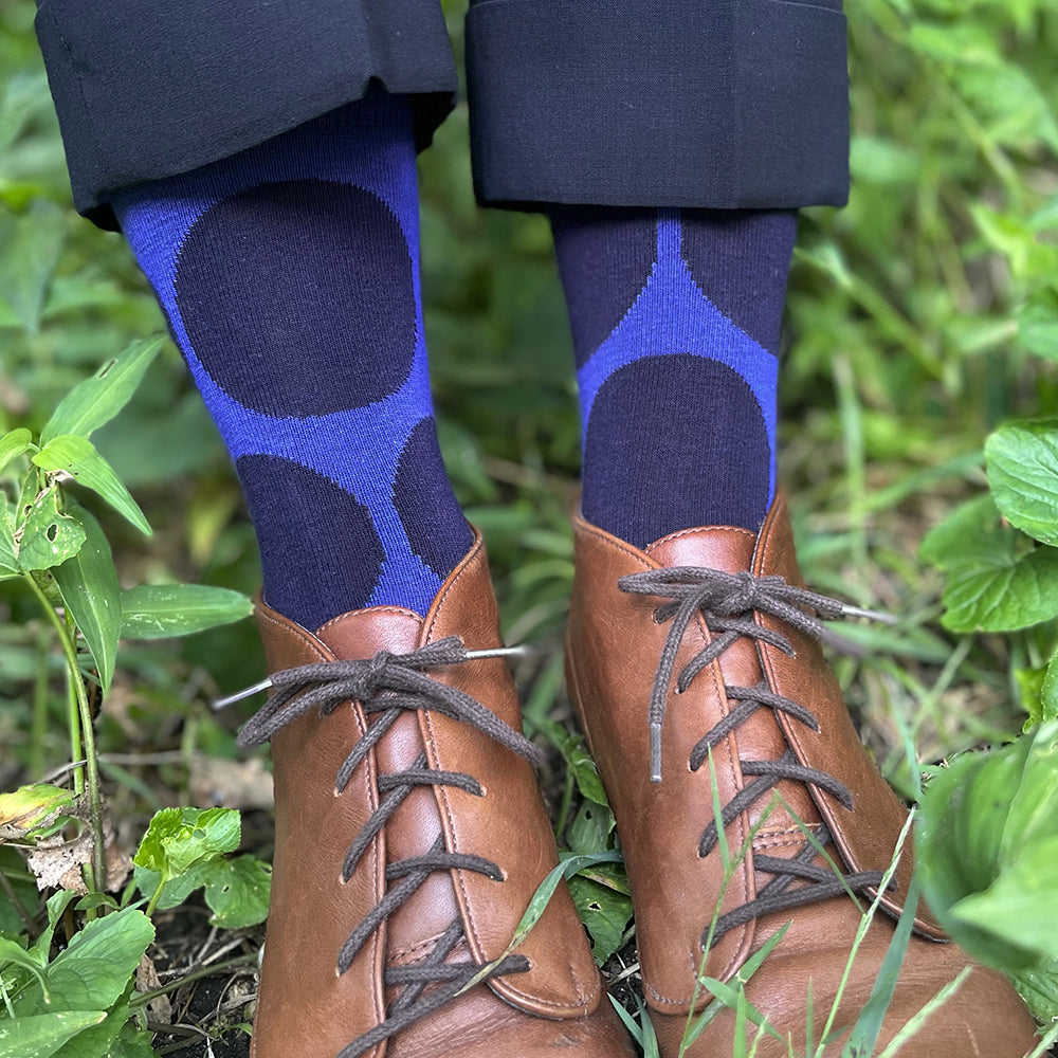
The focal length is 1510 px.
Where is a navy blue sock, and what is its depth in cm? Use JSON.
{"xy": [313, 353], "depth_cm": 51.6}
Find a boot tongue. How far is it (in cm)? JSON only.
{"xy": [399, 759], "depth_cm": 49.2}
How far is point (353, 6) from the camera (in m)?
0.47
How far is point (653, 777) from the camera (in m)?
0.49
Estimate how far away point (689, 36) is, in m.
0.51
